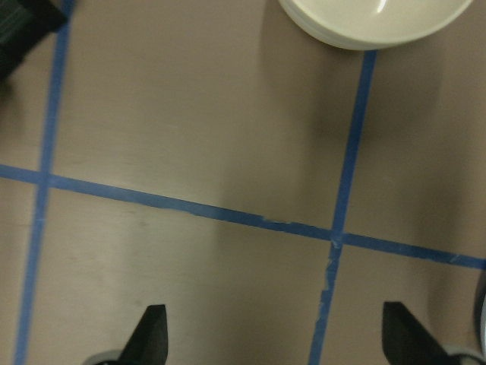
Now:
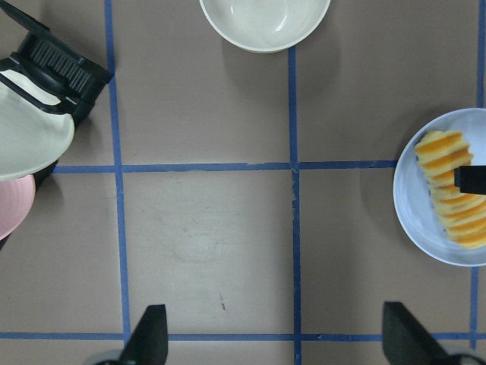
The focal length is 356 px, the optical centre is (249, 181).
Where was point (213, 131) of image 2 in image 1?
[220, 154]
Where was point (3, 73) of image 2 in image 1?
out of view
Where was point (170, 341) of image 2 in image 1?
out of view
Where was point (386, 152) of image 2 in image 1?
[477, 246]
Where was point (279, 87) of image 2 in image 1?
[341, 107]
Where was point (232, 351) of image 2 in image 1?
out of view
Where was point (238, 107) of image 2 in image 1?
[270, 125]
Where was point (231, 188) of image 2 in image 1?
[229, 251]
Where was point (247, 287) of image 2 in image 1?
out of view
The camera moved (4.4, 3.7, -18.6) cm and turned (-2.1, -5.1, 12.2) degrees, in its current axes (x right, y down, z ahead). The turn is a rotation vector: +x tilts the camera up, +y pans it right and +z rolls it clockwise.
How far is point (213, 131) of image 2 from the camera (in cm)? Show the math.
In image 1: (220, 154)
Lens distortion: small
Without the rotation = (220, 154) rotated by (2.1, 5.1, -12.2) degrees = (245, 144)
Disparity in x = 245 - 213 = 32 px
Pixels from centre = 245 - 249 = -4 px
Depth = (focal length × move right - pixels from centre × move ahead) / disparity = (356 × 4.4 - (-4) × (-18.6)) / 32 = (1566.4 - 74.4) / 32 = 1492 / 32 = 46.6 cm
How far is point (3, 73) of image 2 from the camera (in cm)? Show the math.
In image 1: out of view, so can't triangulate
Depth by eye ≈ 43.4 cm
